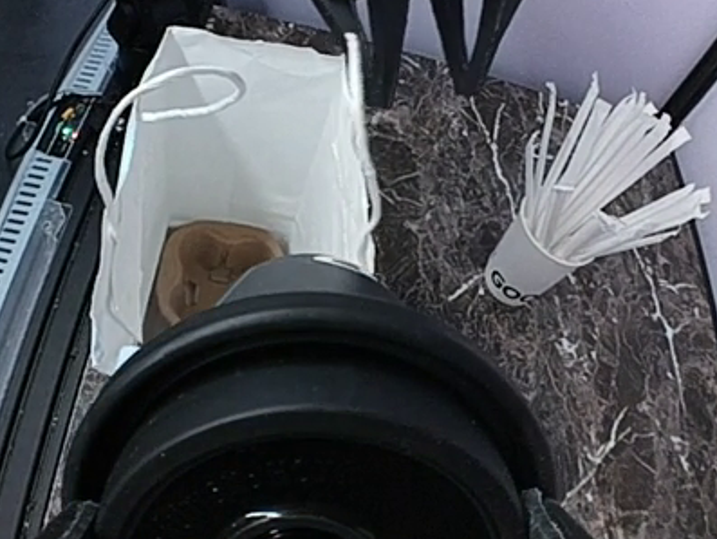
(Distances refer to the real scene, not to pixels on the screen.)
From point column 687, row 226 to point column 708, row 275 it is eight centimetres.
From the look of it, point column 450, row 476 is eight centimetres from the camera.
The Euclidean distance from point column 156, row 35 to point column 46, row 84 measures sixteen centimetres.
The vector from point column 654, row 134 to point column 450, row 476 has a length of fifty-one centimetres.
